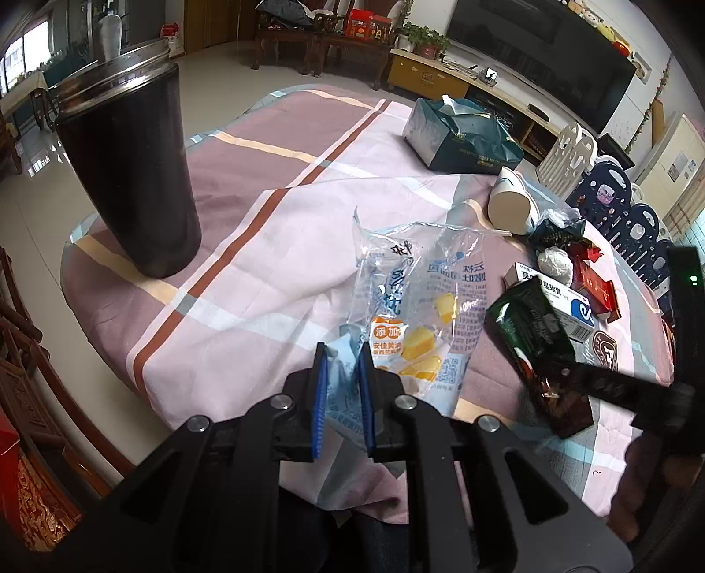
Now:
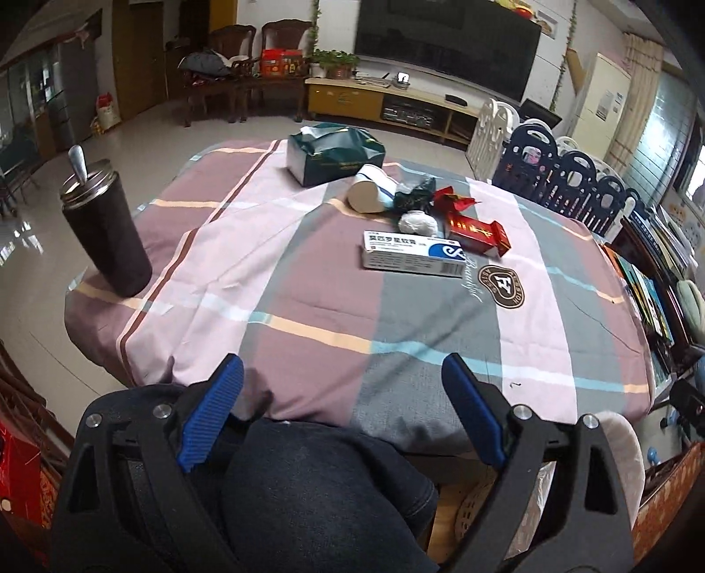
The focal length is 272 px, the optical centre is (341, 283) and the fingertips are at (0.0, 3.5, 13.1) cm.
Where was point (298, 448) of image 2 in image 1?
out of view
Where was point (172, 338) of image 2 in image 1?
[234, 386]
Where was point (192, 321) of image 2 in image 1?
[280, 369]
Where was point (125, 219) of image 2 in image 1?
[170, 148]
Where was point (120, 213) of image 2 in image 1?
[161, 136]
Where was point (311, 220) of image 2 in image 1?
[452, 224]
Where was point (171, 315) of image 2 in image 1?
[233, 342]
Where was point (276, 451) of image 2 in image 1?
out of view
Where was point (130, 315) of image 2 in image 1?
[155, 314]
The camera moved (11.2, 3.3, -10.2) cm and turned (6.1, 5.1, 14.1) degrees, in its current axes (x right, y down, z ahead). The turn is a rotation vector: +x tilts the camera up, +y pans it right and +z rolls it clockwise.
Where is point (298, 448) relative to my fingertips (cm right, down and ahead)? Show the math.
Same point in image 1: out of view, so can't triangulate
Depth ≈ 14.4 cm
Right of the camera ≈ -2.7 cm
Down from the camera ≈ 10.2 cm
Offset = (right, down, depth) - fingertips = (-2.7, 10.2, 14.4) - (0.0, 3.5, 13.1) = (-2.7, 6.7, 1.3) cm
Between the fingers? no
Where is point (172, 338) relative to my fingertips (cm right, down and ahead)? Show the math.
Same point in image 1: (234, 386)
Lens distortion: large, but it mostly cancels out here
Without the rotation = (234, 386) rotated by (-6.1, -5.1, -14.1) degrees = (234, 454)
Shift in y = 454 - 338 = 116 px
Pixels from centre = 454 - 283 = 171 px
Depth = (focal length * move down - pixels from centre * move ahead) / shift = (272 * 3.3 - 171 * (-10.2)) / 116 = (897.6 - (-1744.2)) / 116 = 2641.8 / 116 = 22.8 cm
Right of the camera ≈ -16.7 cm
Down from the camera ≈ 5.4 cm
Offset = (right, down, depth) - fingertips = (-16.7, 5.4, 22.8) - (0.0, 3.5, 13.1) = (-16.7, 1.9, 9.7) cm
Between the fingers? no
